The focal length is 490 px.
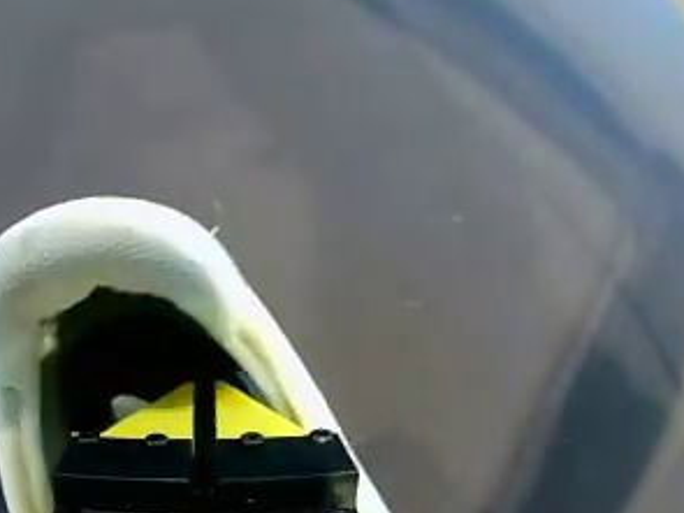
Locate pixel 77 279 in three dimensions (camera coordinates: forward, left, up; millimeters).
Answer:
(68, 40, -4)

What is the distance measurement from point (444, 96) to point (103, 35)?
0.620 ft

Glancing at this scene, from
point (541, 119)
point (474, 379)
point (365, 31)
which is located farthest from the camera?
point (541, 119)

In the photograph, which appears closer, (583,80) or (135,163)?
(135,163)

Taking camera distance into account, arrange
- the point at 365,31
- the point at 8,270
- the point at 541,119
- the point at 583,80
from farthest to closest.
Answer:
the point at 583,80 > the point at 541,119 > the point at 365,31 > the point at 8,270

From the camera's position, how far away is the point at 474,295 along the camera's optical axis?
232 mm

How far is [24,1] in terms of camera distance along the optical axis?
194 millimetres

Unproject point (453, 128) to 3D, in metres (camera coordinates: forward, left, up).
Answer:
(0.261, -0.064, 0.067)

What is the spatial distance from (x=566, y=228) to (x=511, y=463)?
134 millimetres

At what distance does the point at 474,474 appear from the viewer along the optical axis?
0.205 metres

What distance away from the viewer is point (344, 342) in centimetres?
20.1

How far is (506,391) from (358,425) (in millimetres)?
79

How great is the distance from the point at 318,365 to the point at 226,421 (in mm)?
105

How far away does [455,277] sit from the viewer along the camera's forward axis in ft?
0.758

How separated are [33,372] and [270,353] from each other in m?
0.047

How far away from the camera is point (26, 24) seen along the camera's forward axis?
0.191m

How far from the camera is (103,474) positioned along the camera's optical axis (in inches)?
2.66

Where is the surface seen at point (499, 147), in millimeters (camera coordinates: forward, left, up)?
(270, -94, 59)

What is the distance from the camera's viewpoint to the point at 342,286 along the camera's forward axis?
0.685ft

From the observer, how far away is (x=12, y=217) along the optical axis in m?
0.165

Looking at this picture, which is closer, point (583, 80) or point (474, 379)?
point (474, 379)

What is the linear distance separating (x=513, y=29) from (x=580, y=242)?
162mm

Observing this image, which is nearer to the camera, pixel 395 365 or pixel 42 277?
pixel 42 277
